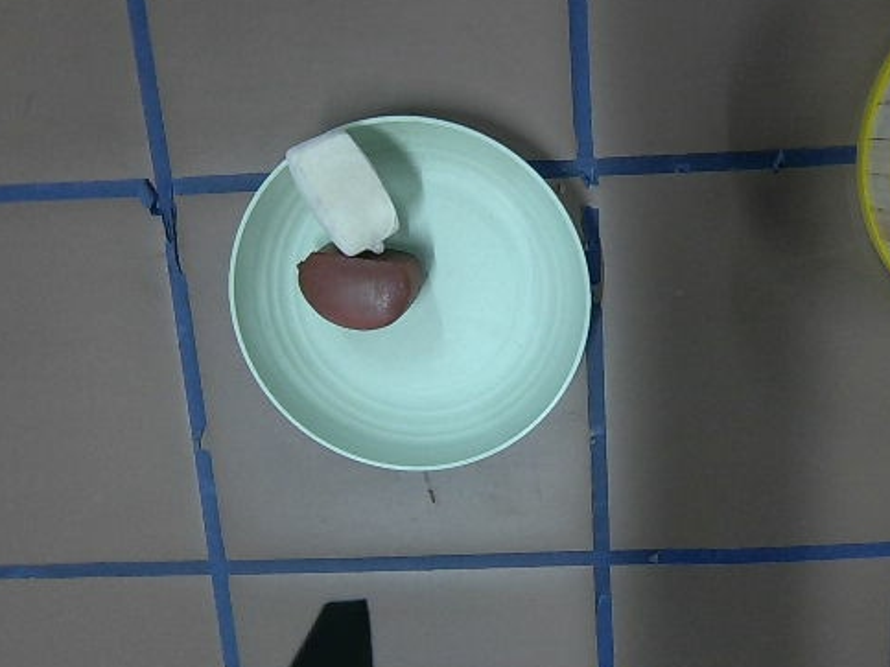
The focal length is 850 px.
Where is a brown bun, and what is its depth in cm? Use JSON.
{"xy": [362, 288], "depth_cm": 45.2}
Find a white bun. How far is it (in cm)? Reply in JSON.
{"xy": [341, 194], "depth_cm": 43.8}
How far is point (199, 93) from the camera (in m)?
0.474
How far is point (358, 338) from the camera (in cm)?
49.5
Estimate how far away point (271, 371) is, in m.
0.482
